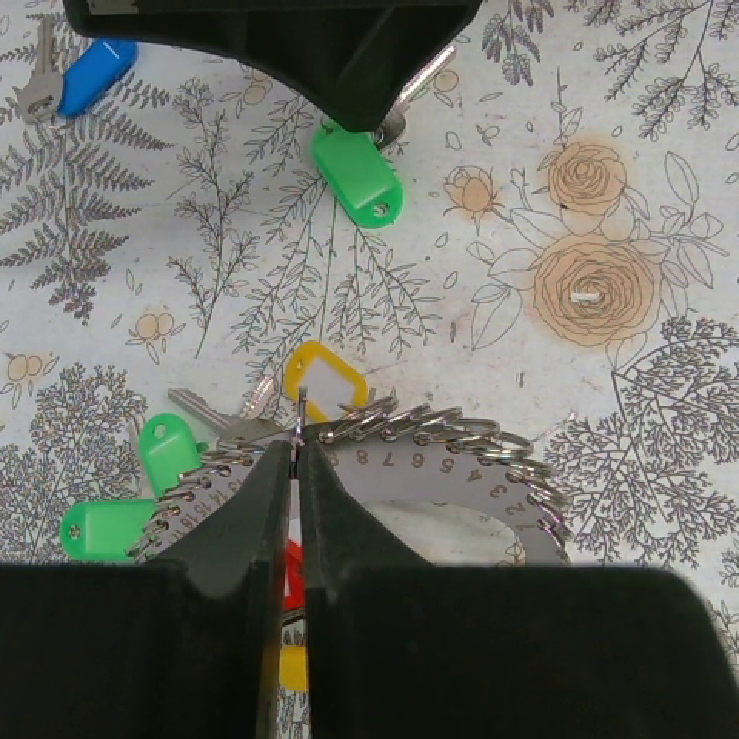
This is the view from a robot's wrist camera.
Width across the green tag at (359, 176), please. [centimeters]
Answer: about 2.2 centimetres
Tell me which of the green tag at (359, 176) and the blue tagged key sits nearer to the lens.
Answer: the green tag
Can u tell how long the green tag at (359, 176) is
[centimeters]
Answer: about 4.7 centimetres
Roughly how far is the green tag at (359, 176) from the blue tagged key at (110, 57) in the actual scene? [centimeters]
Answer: about 13.0 centimetres
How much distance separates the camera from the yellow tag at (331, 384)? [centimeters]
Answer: about 21.0 centimetres
